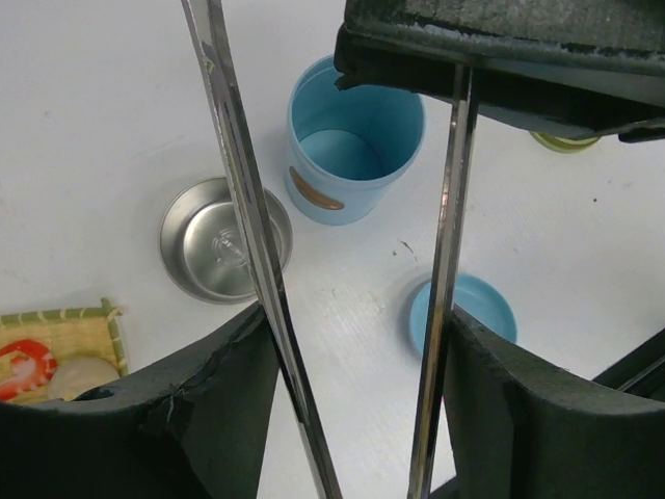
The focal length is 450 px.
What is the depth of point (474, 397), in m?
0.098
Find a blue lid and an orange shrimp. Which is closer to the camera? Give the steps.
Blue lid: pixel (479, 298), depth ≈ 48.3 cm
Orange shrimp: pixel (32, 366), depth ≈ 39.8 cm
Compare the depths: 39.8 < 48.3
Answer: orange shrimp
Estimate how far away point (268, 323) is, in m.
0.128
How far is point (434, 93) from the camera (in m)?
0.126
